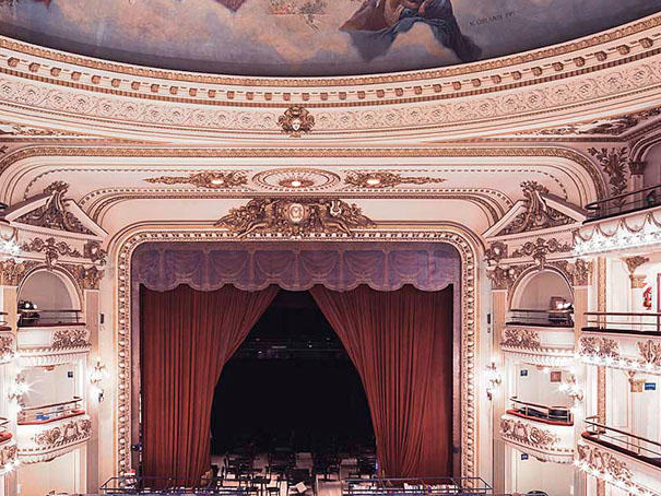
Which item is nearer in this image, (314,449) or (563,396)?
(563,396)

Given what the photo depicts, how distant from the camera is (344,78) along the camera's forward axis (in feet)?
36.8

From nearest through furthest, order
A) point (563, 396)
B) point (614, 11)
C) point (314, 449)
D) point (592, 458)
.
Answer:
point (614, 11) → point (592, 458) → point (563, 396) → point (314, 449)

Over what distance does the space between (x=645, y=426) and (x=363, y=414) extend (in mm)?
7737

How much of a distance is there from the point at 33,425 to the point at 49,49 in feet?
24.2

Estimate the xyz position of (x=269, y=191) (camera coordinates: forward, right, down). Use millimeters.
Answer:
(15024, -1403, -1242)

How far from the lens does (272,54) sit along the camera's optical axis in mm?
11165

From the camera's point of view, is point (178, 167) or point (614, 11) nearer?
point (614, 11)

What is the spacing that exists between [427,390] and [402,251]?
3.73m

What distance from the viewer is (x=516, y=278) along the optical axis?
15.5 m

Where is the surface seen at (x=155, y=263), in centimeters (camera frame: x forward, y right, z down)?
(1609, -430, 40)

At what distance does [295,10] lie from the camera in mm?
10768

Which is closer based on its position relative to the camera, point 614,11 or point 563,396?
point 614,11

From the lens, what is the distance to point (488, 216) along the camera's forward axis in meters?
16.0

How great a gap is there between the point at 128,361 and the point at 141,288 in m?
1.92

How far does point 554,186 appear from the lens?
45.6 ft

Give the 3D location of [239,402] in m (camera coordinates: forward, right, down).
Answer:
(18.59, -2.60, 4.42)

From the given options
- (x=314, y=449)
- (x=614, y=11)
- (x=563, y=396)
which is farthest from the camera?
(x=314, y=449)

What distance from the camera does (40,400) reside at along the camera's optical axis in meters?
14.9

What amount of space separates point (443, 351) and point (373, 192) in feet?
16.3

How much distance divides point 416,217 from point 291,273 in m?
3.33

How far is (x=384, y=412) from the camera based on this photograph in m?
17.1

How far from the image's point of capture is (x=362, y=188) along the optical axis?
48.9 ft
